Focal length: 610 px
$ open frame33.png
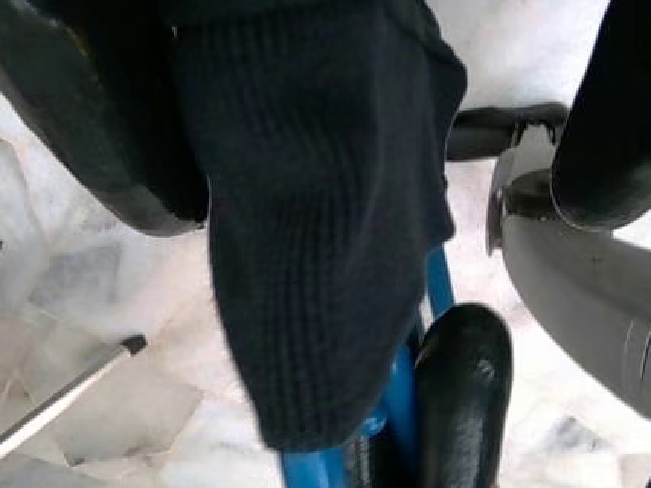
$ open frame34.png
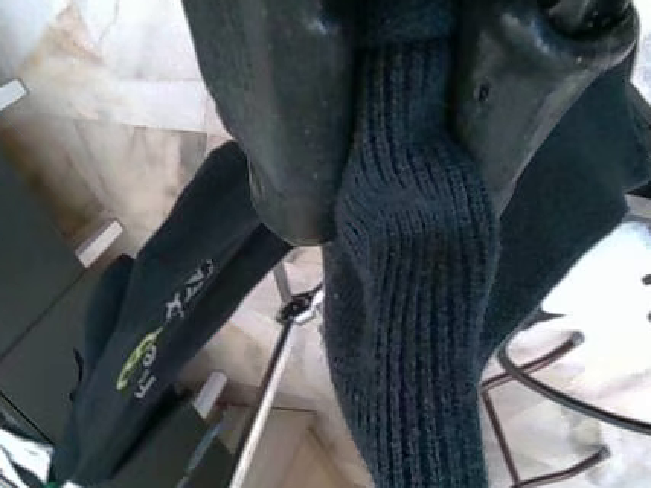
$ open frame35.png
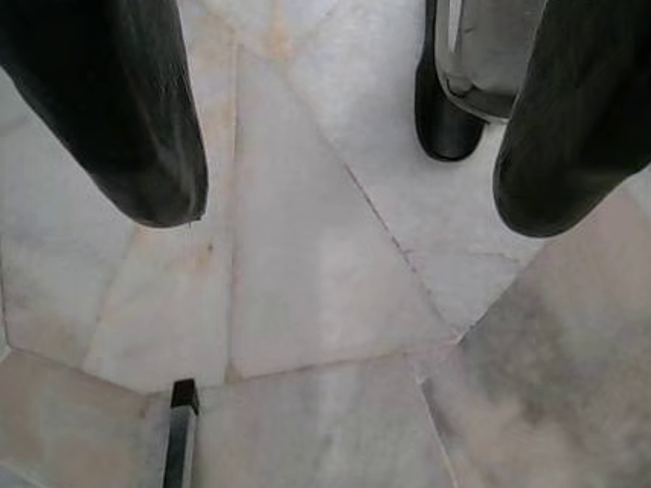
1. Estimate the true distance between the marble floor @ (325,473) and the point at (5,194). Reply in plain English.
The actual distance between the marble floor @ (325,473) and the point at (5,194) is close to 17.2 inches.
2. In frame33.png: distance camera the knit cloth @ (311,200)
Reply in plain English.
The knit cloth @ (311,200) sits 2.6 inches from the camera.
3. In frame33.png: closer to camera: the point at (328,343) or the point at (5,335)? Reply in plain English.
Between the point at (328,343) and the point at (5,335), the one closer to the camera is the point at (328,343).
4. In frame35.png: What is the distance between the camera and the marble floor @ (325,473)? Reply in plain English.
The distance from the camera to the marble floor @ (325,473) is 24.5 inches.
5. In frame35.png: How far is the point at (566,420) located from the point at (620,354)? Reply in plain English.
In the real scene, the point at (566,420) and the point at (620,354) are separated by 3.4 inches, point to point.
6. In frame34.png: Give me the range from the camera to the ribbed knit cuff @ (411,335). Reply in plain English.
The z-distance from the camera to the ribbed knit cuff @ (411,335) is 2.5 inches.
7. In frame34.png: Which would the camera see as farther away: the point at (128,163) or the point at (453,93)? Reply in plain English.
In terms of distance to the camera, between the point at (128,163) and the point at (453,93) the larger belongs to the point at (128,163).
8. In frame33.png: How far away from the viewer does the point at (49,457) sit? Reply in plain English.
From where the picture was taken, the point at (49,457) is about 43.8 inches away.
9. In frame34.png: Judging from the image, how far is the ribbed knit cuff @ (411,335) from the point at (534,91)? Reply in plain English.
Taking depth into account, the ribbed knit cuff @ (411,335) and the point at (534,91) are 1.1 inches apart.
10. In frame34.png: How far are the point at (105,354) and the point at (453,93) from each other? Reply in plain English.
The point at (105,354) and the point at (453,93) sit about 29.8 inches from each other.
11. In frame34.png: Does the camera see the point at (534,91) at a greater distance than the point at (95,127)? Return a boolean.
False
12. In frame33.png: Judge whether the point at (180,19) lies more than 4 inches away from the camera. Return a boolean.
False
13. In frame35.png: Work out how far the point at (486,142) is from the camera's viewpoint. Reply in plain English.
Relative to the camera, the point at (486,142) sits at a depth of 24.3 inches.
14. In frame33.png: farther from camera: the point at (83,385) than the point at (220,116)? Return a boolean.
True
